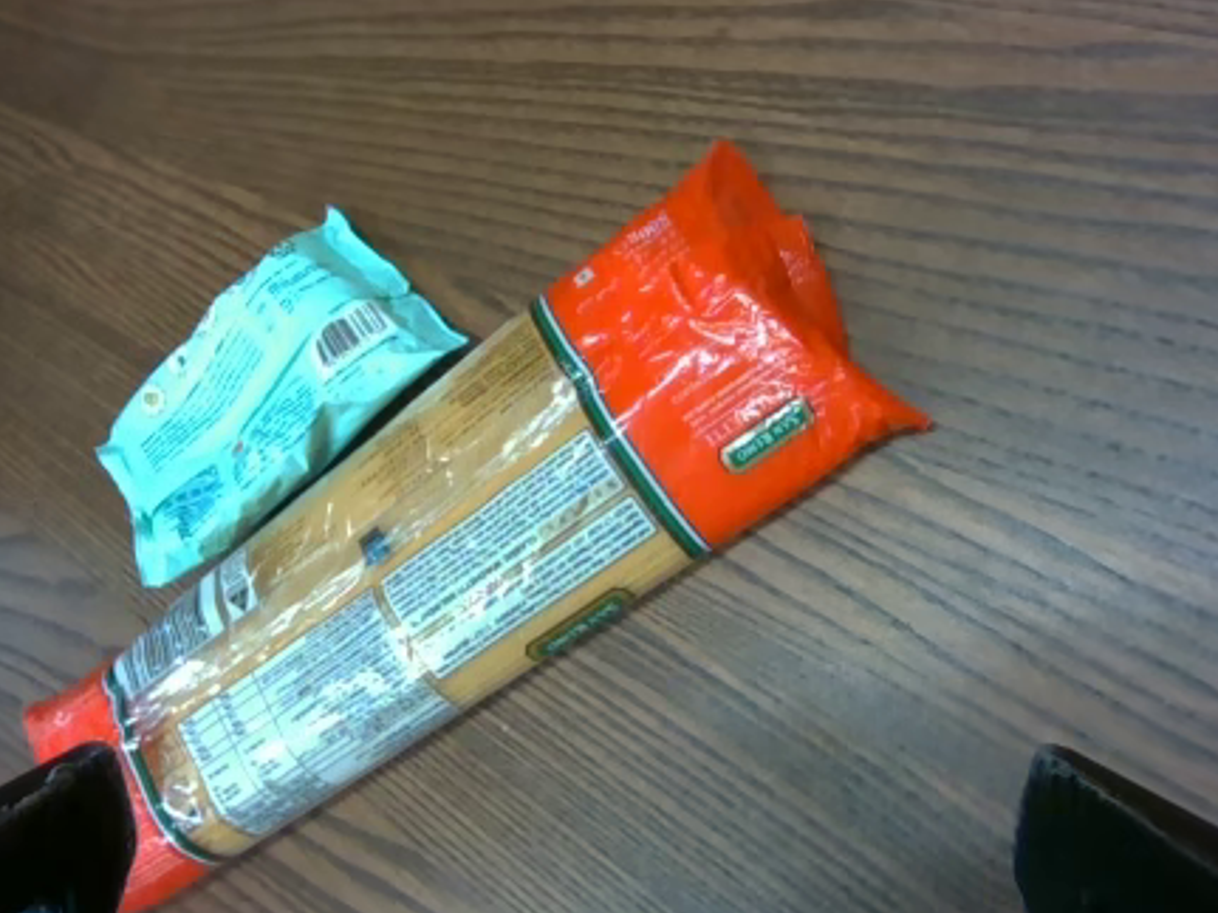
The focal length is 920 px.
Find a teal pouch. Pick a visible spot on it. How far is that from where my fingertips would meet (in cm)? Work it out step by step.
Where the fingertips would meet: pixel (566, 796), depth ≈ 9.5 cm
Teal pouch: pixel (315, 340), depth ≈ 29.3 cm
Ahead = object depth - fingertip depth = 29.3 - 9.5 = 19.8 cm
Right of the fingertips ≈ -8.1 cm
Down from the fingertips ≈ -7.3 cm
Straight-line distance = √(ahead² + right² + down²) = √(19.8² + (-8.1)² + (-7.3)²) = 22.6 cm
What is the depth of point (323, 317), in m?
0.29
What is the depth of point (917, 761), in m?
0.22
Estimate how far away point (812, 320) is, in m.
0.23
